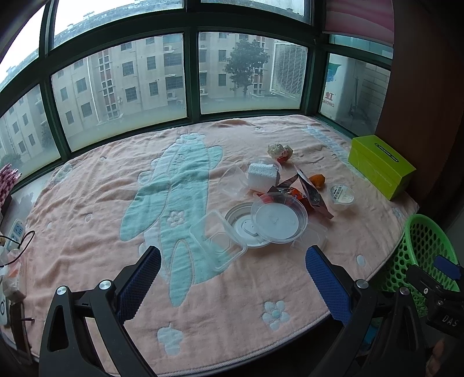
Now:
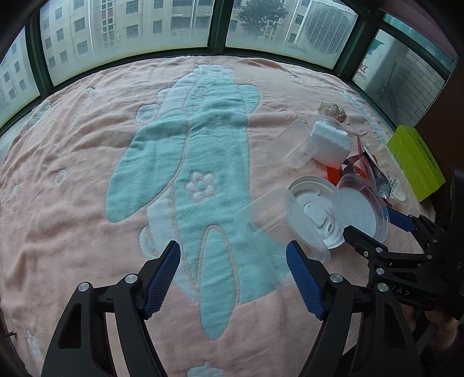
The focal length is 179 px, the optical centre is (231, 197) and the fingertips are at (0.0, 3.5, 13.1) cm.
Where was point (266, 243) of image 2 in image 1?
[211, 246]
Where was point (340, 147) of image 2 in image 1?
[268, 176]
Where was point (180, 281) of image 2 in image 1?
[159, 270]
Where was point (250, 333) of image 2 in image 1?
[200, 303]
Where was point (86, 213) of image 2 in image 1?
[107, 237]
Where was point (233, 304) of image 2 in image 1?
[190, 284]
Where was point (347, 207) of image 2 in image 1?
[266, 217]
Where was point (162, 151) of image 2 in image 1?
[154, 201]
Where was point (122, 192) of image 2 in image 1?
[130, 225]
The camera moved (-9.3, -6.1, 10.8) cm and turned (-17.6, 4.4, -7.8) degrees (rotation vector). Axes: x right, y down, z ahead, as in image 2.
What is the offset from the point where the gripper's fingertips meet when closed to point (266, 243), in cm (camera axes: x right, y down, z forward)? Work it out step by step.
Match in image 1: (211, 246)
Lens distortion: small
With the camera's turn undone = (211, 246) rotated by (17.6, -4.4, 7.8) degrees = (195, 186)
Disparity in x = 195 - 266 = -71 px
Pixels from centre = 195 - 231 = -36 px
Depth = (focal length · move right - pixels from centre · move ahead) / disparity = (179 · (-9.3) - (-36) · 10.8) / (-71) = (-1664.7 - (-388.8)) / (-71) = -1275.9 / (-71) = 18.0 cm
Right of the camera ≈ 3.6 cm
Down from the camera ≈ 4.8 cm
From the fingertips = (right, down, depth) - fingertips = (3.6, 4.8, 18.0) - (0.0, 3.5, 13.1) = (3.6, 1.3, 4.9) cm
Is that point where the fingertips would close? no
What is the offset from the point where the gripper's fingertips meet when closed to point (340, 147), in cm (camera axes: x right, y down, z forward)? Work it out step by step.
Match in image 1: (268, 176)
Lens distortion: too large to triangulate
Depth by eye ≈ 20.7 cm
Right of the camera ≈ 15.0 cm
Down from the camera ≈ -6.9 cm
From the fingertips = (right, down, depth) - fingertips = (15.0, -6.9, 20.7) - (0.0, 3.5, 13.1) = (15.0, -10.4, 7.6) cm
Is that point where the fingertips would close? no
